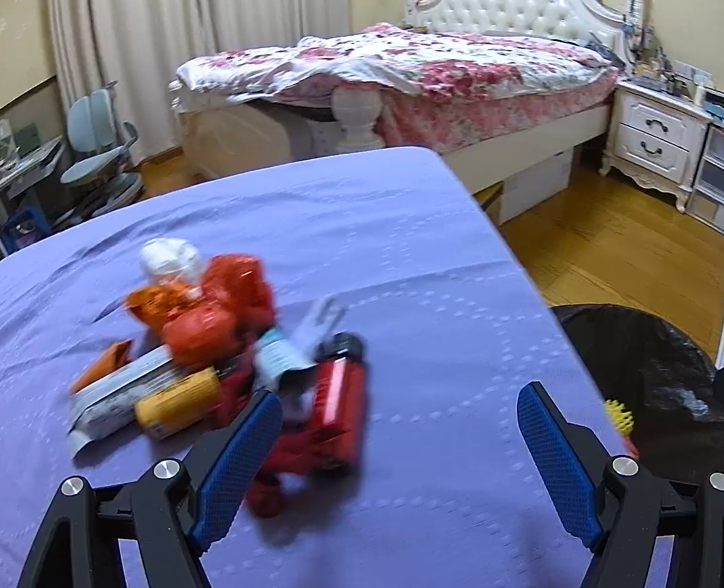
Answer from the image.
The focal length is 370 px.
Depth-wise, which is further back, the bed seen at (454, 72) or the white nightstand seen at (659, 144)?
The farther one is the white nightstand.
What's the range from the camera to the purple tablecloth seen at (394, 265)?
Depth: 0.256 m.
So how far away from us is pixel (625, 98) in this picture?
Its depth is about 1.309 m.
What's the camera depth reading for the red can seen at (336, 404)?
About 0.158 m from the camera.
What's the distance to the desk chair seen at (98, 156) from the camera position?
Approximately 1.786 m.
